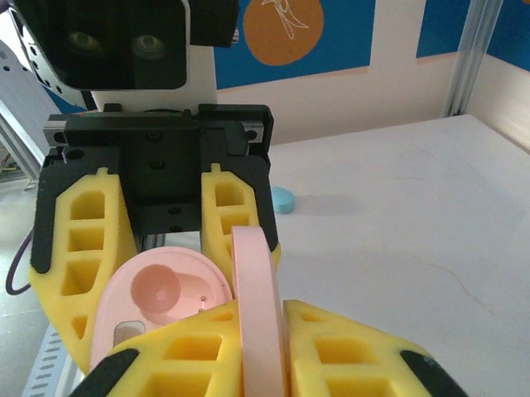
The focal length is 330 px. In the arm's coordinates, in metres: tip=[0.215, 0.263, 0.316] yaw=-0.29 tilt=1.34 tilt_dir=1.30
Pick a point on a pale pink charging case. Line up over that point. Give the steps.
Pale pink charging case: pixel (166, 284)
Going straight down, the gripper lands at: (268, 315)
Gap right in the image ≈ -0.033 m
Gap up in the image ≈ 0.011 m
Image right, in the arm's axes = (cos(yaw), sin(yaw)) = (cos(-0.29), sin(-0.29)) = (0.958, -0.286)
Image up, in the arm's axes = (-sin(yaw), cos(yaw)) = (0.286, 0.958)
Move = gap right × image right + gap up × image up = -0.033 × (0.958, -0.286) + 0.011 × (0.286, 0.958) = (-0.028, 0.020) m
Goal = tip + move = (0.215, 0.263) + (-0.028, 0.020) = (0.187, 0.283) m
Distance to move = √((-0.028)² + 0.020²) = 0.034 m
Already lined up (within 0.02 m)? 0.034 ≥ 0.02, so no
